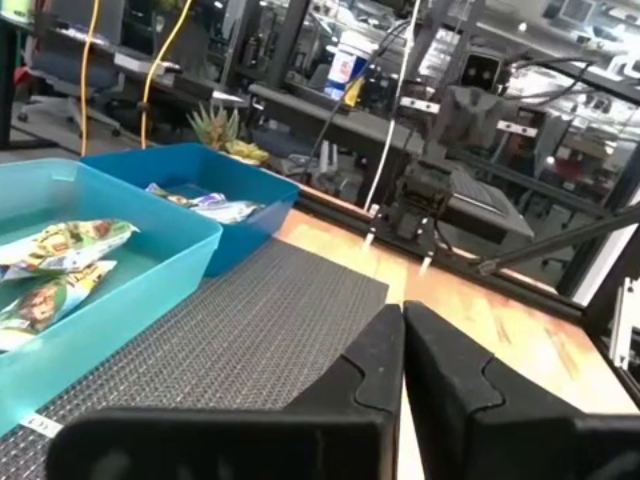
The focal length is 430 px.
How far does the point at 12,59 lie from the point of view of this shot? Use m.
Approximately 2.740 m

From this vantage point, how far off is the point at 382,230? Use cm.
Approximately 77.0 cm

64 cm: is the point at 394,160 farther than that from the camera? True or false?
True

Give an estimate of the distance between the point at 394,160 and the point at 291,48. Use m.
Approximately 0.427 m

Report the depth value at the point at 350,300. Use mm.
Approximately 530 mm

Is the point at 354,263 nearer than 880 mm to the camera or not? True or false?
True

